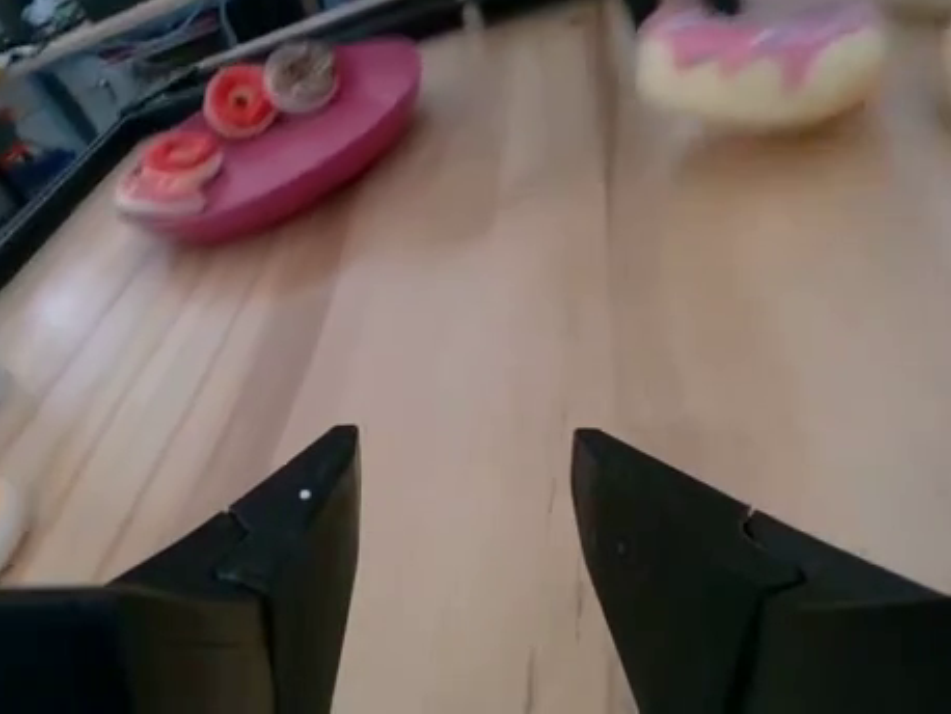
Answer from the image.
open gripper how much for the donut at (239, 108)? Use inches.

Approx. 1.7 in.

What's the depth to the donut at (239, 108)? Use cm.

Approx. 45.0 cm.

